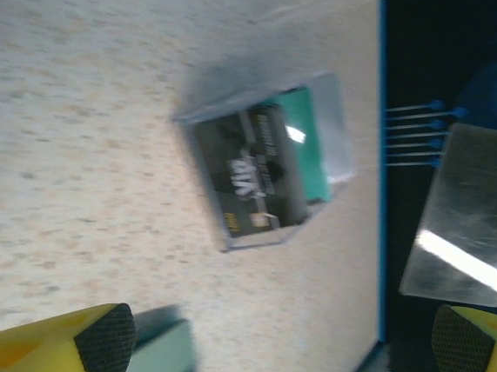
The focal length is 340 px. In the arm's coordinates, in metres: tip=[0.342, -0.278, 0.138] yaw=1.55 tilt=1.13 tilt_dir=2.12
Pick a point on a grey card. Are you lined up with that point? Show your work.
Grey card: at (470, 208)
Where the gripper would land if it went straight down: (49, 276)
Offset right in the picture ≈ 0.100 m
Offset up in the picture ≈ 0.032 m
Picture right, in the arm's axes = (cos(yaw), sin(yaw)) = (cos(1.55), sin(1.55)) = (0.021, 1.000)
Picture up, in the arm's axes = (-sin(yaw), cos(yaw)) = (-1.000, 0.021)
Move = offset right · picture right + offset up · picture up = 0.100 · (0.021, 1.000) + 0.032 · (-1.000, 0.021) = (-0.030, 0.101) m
Goal = tip + move = (0.342, -0.278) + (-0.030, 0.101) = (0.312, -0.177) m
Distance to move = √((-0.030)² + 0.101²) = 0.105 m
Lined up (within 0.02 m)? 0.105 ≥ 0.02, so no
